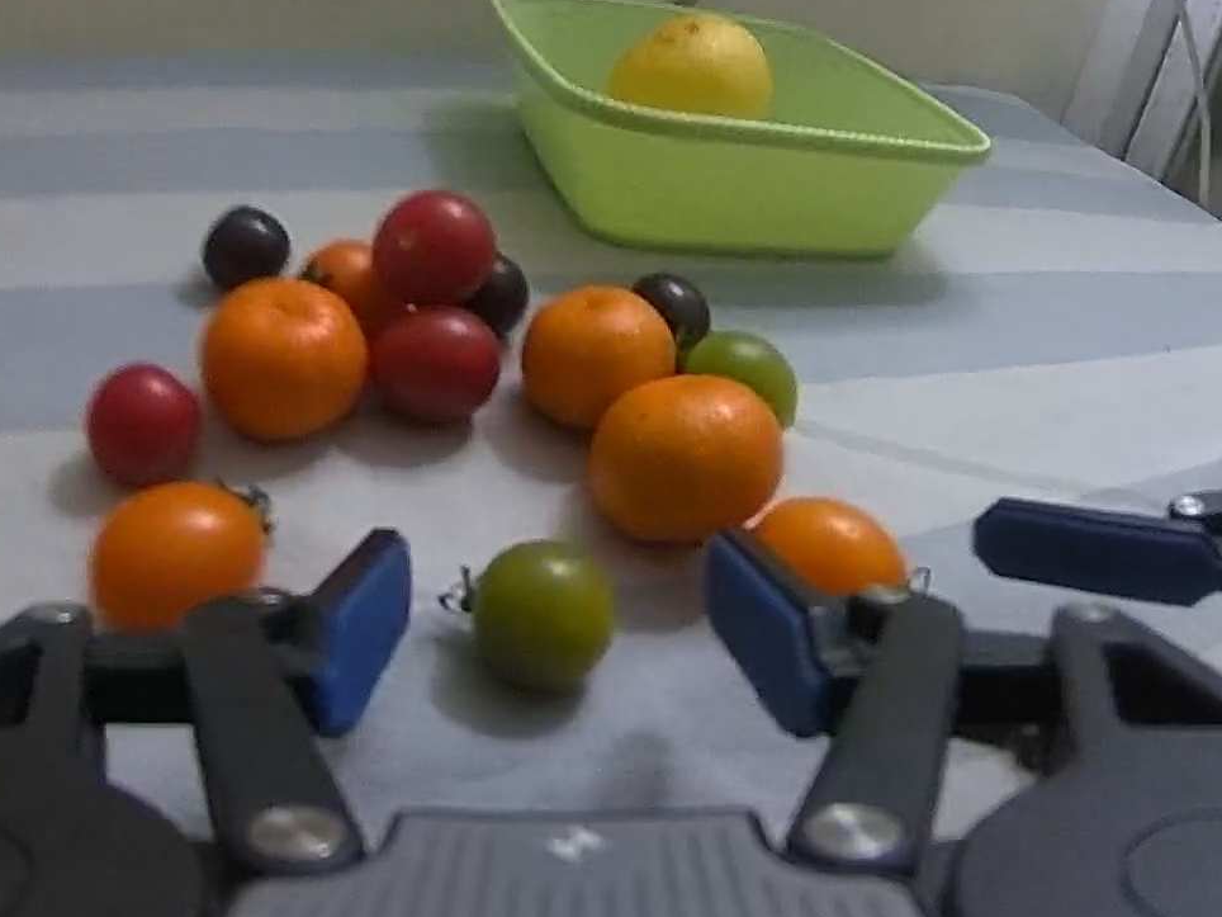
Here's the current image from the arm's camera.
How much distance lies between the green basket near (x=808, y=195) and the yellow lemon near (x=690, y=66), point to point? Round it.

7 cm

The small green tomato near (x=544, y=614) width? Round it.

3 cm

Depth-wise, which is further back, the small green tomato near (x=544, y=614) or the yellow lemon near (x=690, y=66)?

the yellow lemon

